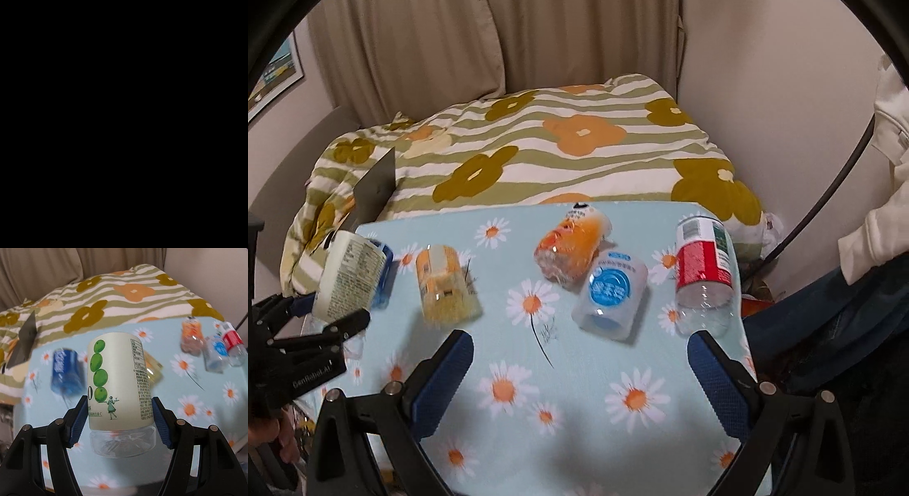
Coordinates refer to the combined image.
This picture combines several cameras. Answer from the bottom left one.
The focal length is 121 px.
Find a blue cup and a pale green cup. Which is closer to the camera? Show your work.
Blue cup: at (68, 371), depth ≈ 21.7 cm
Pale green cup: at (120, 380), depth ≈ 9.0 cm
Comparison: 9.0 < 21.7
Closer: pale green cup
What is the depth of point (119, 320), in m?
0.57
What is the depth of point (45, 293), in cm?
105.7
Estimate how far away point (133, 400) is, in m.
0.09
